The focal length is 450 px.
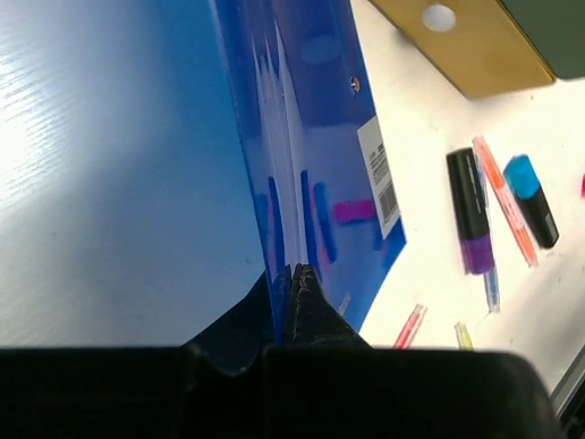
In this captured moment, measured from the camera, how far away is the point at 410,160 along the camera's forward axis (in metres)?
0.337

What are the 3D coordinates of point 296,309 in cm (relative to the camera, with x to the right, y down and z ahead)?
(0.1, 2.0, 10.1)

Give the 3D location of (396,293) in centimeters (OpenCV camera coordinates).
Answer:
(7.9, 5.6, 33.7)

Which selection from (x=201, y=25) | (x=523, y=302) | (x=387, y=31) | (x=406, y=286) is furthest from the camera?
(x=523, y=302)

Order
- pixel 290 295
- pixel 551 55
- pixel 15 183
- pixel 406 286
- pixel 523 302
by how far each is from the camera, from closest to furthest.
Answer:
pixel 290 295
pixel 15 183
pixel 551 55
pixel 406 286
pixel 523 302

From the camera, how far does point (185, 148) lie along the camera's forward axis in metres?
0.246

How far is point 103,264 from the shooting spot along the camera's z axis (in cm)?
22.8

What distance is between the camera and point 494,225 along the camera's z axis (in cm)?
39.7

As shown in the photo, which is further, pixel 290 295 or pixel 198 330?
pixel 198 330

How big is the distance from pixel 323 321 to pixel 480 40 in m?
0.279

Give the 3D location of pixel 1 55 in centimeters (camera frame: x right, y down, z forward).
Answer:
(-12.9, -7.3, 20.0)

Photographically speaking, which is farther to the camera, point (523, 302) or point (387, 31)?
point (523, 302)

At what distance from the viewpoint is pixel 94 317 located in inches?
8.92

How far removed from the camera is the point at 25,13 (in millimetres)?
204

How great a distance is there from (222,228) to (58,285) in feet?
0.290

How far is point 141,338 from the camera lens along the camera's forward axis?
239 mm

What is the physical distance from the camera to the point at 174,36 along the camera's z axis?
23.9cm

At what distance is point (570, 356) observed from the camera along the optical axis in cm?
49.2

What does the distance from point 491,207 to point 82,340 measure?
33.7 centimetres

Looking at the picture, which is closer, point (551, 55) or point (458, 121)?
point (551, 55)

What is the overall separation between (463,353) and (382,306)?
0.306 m

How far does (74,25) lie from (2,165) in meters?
0.074

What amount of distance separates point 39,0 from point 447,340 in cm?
36.0
